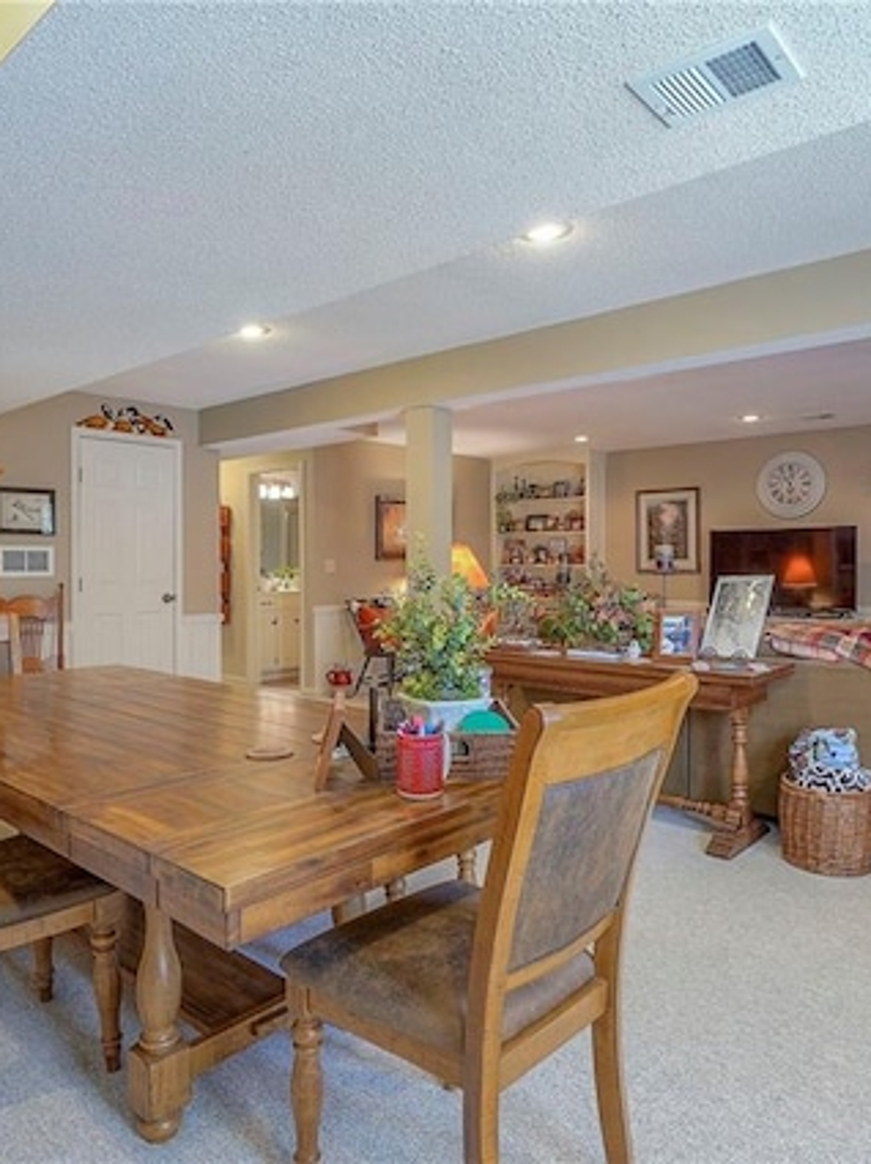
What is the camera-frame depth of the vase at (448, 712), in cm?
168.6
